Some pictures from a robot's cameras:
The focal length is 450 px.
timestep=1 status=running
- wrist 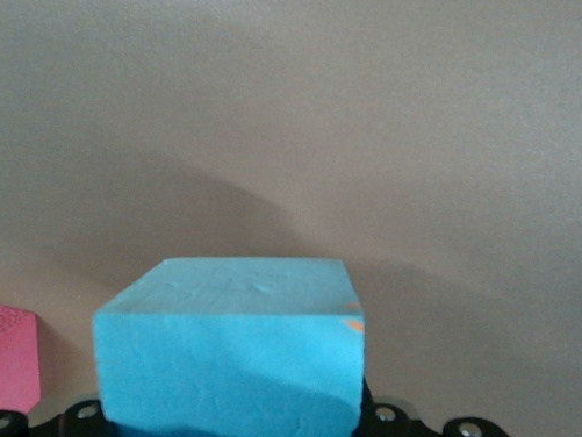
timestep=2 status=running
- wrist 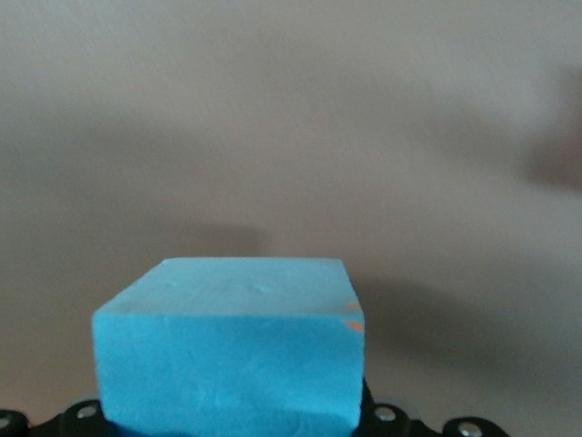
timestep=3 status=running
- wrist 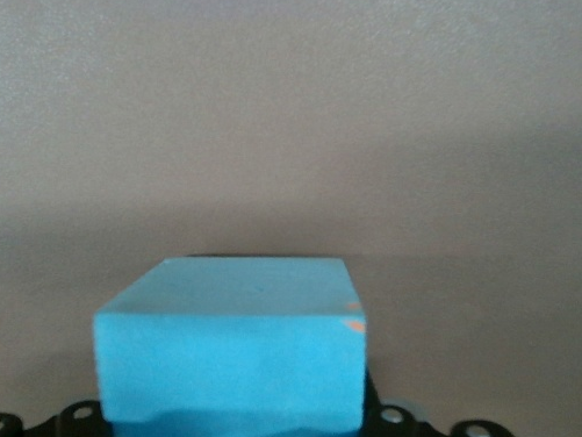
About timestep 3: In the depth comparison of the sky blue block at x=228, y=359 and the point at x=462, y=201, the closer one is the sky blue block at x=228, y=359.
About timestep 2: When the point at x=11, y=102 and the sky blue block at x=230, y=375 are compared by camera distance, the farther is the point at x=11, y=102.
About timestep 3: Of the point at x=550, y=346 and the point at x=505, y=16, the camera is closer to the point at x=505, y=16.
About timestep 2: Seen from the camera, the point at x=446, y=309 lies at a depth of 0.240 meters.
